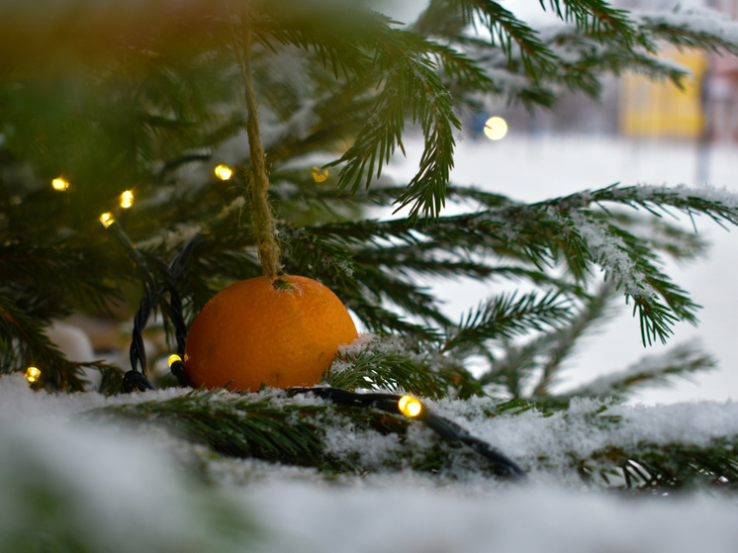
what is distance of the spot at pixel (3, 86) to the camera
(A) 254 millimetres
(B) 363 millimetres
A
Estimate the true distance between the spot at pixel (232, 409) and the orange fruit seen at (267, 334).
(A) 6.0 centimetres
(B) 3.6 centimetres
B
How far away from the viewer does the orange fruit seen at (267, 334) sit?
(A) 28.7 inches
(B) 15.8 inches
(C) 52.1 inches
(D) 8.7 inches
D
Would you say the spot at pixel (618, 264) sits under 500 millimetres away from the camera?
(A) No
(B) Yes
B
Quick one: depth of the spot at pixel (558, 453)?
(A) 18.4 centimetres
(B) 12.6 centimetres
A
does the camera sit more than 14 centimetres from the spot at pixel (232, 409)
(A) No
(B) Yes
B
